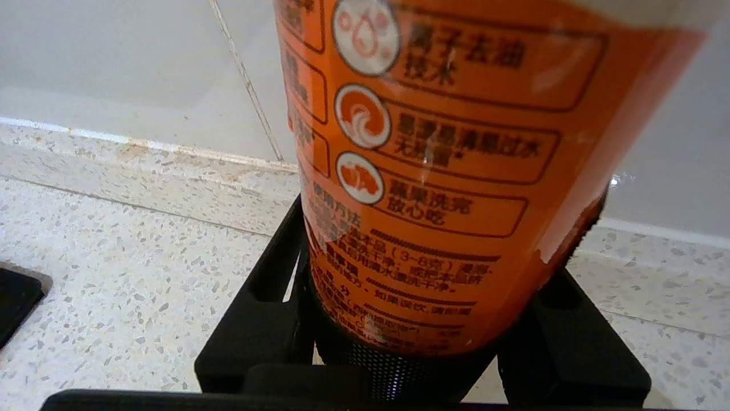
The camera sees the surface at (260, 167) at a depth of 18.4 cm.
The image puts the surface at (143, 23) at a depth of 14.3 cm.
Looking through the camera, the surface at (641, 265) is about 14.3 cm away.
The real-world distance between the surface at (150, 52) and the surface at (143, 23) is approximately 1.2 cm.
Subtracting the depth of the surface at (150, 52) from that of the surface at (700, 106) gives -4.4 cm.
